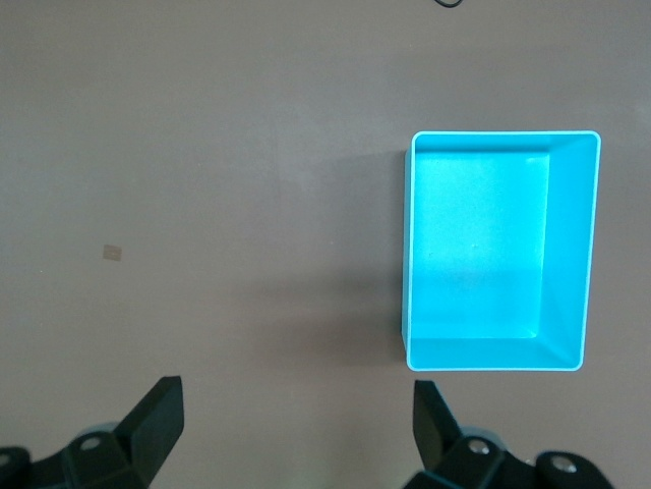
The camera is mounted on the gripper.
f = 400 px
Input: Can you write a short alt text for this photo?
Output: Blue bin on a plain grey surface
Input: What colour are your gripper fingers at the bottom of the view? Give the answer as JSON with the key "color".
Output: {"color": "black"}
Input: Which one is more in the foreground, the cyan bin at (x=498, y=136) or the spot at pixel (x=396, y=264)?
Output: The cyan bin at (x=498, y=136).
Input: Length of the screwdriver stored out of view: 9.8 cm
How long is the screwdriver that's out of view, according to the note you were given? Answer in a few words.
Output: 9.8 cm
Input: I'd like the distance from the camera to the spot at pixel (x=179, y=448). Use mm. A rough figure will do. Spell it out.
Output: Six hundred sixty-one millimetres.
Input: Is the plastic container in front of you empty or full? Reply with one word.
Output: Empty
